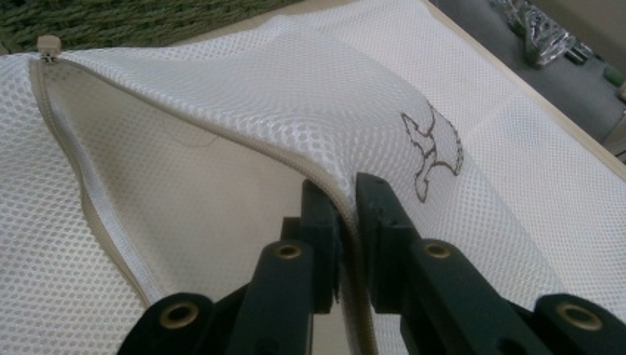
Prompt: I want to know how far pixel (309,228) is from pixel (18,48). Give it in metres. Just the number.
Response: 0.244

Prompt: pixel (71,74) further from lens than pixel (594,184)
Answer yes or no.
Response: no

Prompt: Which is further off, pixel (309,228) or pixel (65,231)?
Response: pixel (65,231)

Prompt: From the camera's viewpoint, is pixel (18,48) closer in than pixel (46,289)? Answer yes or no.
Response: no

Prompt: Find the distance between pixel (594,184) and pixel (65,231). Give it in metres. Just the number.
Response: 0.433

